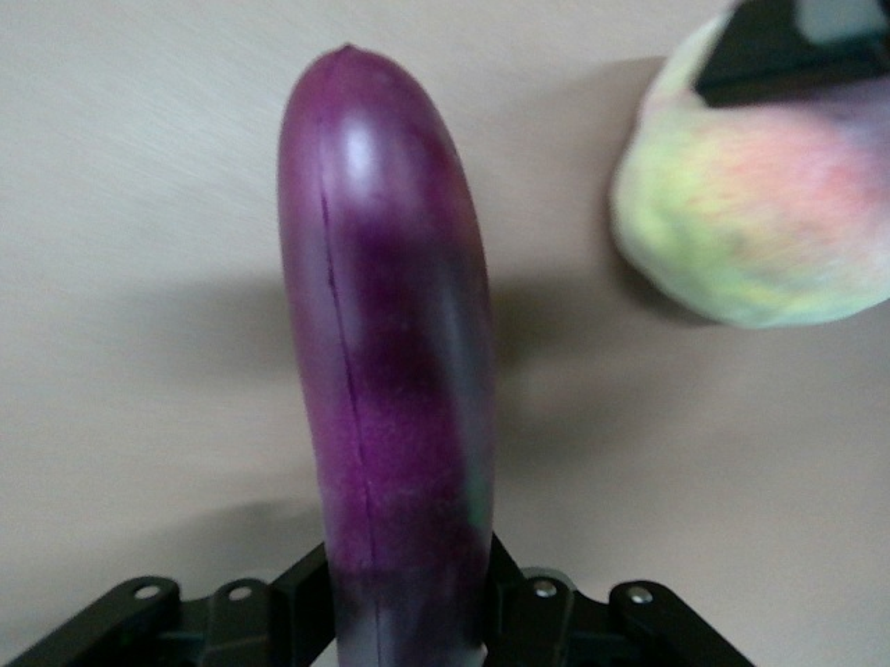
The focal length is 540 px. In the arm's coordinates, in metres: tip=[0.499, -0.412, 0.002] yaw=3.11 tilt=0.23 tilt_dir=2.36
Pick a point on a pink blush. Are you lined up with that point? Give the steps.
Pink blush: at (758, 209)
Where the gripper would land: (411, 521)
Gap right in the picture ≈ 0.077 m
Gap up in the picture ≈ 0.098 m
Picture right, in the arm's axes = (cos(yaw), sin(yaw)) = (cos(3.11), sin(3.11)) = (-1.000, 0.032)
Picture up, in the arm's axes = (-sin(yaw), cos(yaw)) = (-0.032, -1.000)
Move = gap right × picture right + gap up × picture up = 0.077 × (-1.000, 0.032) + 0.098 × (-0.032, -1.000) = (-0.080, -0.096) m
Target = tip + move = (0.499, -0.412) + (-0.080, -0.096) = (0.419, -0.508) m
Distance to move = √((-0.080)² + (-0.096)²) = 0.125 m
Lined up (within 0.02 m)? 0.125 ≥ 0.02, so no
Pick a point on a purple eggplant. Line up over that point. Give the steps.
Purple eggplant: at (391, 349)
Where the gripper would land: (411, 521)
Gap right in the picture ≈ -0.007 m
Gap up in the picture ≈ 0.078 m
Picture right, in the arm's axes = (cos(yaw), sin(yaw)) = (cos(3.11), sin(3.11)) = (-1.000, 0.032)
Picture up, in the arm's axes = (-sin(yaw), cos(yaw)) = (-0.032, -1.000)
Move = gap right × picture right + gap up × picture up = -0.007 × (-1.000, 0.032) + 0.078 × (-0.032, -1.000) = (0.005, -0.078) m
Target = tip + move = (0.499, -0.412) + (0.005, -0.078) = (0.504, -0.490) m
Distance to move = √(0.005² + (-0.078)²) = 0.078 m
Lined up to begin with (within 0.02 m)? 0.078 ≥ 0.02, so no
